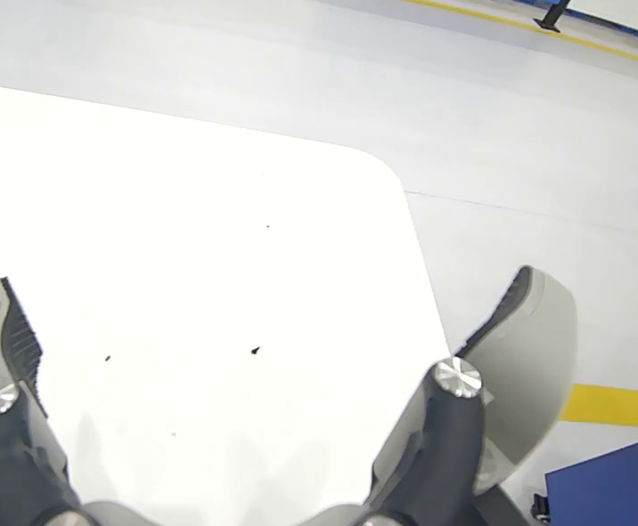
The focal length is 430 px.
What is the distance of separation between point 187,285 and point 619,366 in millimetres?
1380

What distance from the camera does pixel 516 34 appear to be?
2.600 m

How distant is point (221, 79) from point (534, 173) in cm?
124.1

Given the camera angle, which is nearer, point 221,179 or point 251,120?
point 221,179

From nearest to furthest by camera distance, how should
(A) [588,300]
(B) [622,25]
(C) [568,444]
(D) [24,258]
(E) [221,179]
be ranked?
(D) [24,258], (E) [221,179], (C) [568,444], (A) [588,300], (B) [622,25]

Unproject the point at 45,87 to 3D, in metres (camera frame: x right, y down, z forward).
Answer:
(-0.920, -0.590, 1.290)

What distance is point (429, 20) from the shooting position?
2.401m

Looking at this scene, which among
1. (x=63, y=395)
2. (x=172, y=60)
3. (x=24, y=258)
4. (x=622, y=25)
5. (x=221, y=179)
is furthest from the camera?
(x=622, y=25)

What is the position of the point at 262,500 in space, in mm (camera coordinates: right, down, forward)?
(-31, 126, 222)

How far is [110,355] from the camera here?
24.1cm

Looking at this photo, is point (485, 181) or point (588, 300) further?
point (485, 181)

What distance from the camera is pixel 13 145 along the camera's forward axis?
31.7 centimetres

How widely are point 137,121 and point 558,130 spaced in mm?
2083

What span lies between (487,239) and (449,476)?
4.786 ft

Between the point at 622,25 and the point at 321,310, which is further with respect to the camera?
the point at 622,25

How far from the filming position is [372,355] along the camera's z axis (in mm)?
299

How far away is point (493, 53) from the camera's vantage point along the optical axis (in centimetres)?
233.2

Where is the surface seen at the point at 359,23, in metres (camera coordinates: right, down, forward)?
(0.190, -1.182, 2.155)

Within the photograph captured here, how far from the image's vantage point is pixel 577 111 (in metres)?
2.188

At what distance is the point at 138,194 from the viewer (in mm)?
325

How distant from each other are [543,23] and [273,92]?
6.749ft

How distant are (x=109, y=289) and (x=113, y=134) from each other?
167 millimetres

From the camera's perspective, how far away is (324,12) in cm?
213.6
